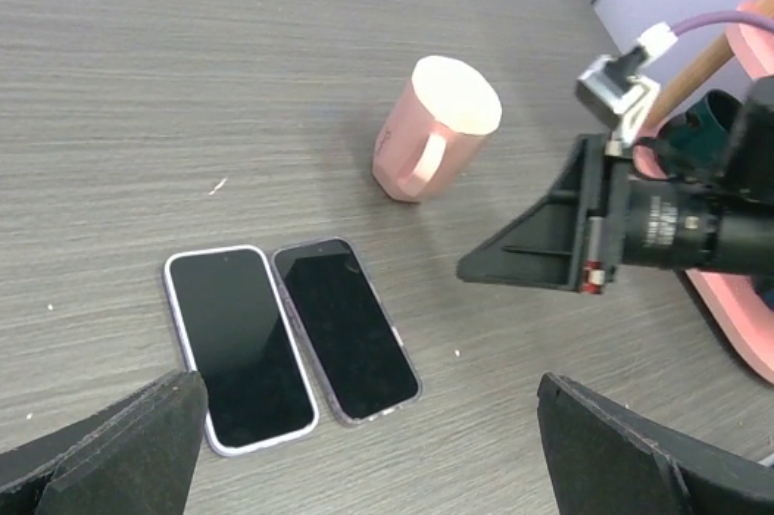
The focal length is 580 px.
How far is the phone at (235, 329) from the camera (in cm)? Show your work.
True size ≈ 15.0 cm
Edges: (212, 248), (268, 445)
Apparent size = sqrt((268 - 212)^2 + (445 - 248)^2) = 205 px
Depth = focal length * true size / apparent size = 580 * 15.0 / 205 = 42.4 cm
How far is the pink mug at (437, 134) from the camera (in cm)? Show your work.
True size ≈ 7.7 cm
Edges: (391, 110), (474, 155)
Apparent size = sqrt((474 - 391)^2 + (155 - 110)^2) = 94 px
Depth = focal length * true size / apparent size = 580 * 7.7 / 94 = 47.5 cm
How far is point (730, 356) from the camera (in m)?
0.648
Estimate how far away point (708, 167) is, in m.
0.657
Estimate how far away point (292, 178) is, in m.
0.497
